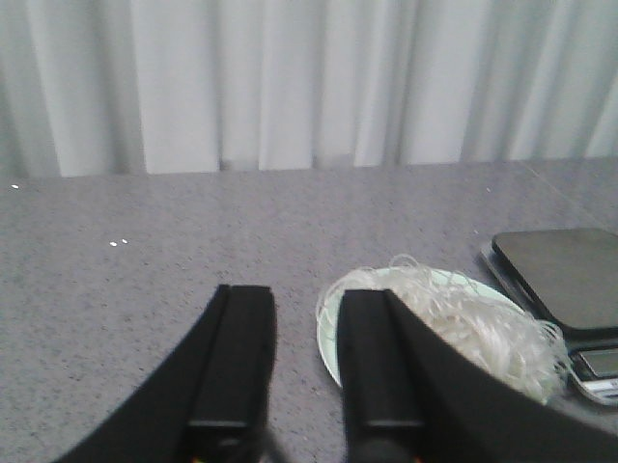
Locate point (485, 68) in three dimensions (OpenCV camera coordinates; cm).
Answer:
(26.2, -21.1, 71.2)

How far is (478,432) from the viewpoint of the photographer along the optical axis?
6.2 cm

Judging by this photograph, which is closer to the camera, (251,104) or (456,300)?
(456,300)

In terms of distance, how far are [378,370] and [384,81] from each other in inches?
25.23

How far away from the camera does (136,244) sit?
0.539 m

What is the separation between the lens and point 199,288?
1.550 feet

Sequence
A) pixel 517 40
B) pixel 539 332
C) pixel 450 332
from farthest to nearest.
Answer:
1. pixel 517 40
2. pixel 539 332
3. pixel 450 332

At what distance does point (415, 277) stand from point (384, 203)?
0.657ft

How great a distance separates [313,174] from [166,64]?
0.835ft

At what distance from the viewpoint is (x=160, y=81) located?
64.4 cm

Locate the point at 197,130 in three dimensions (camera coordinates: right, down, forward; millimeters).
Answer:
(-163, -115, 686)

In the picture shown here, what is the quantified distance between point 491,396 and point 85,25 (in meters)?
0.678

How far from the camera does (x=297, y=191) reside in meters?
0.665

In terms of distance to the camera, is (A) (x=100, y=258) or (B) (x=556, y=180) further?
(B) (x=556, y=180)

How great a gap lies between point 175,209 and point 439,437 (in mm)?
577

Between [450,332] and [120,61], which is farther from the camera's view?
[120,61]

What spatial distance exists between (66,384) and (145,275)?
0.139 meters

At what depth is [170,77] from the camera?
64.3 cm

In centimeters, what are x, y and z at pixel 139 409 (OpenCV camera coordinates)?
(-2.5, 2.9, 6.9)

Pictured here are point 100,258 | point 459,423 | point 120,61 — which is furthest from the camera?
point 120,61

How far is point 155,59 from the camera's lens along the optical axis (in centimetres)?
62.9

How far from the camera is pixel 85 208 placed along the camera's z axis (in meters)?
0.611

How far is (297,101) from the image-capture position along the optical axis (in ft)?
2.228
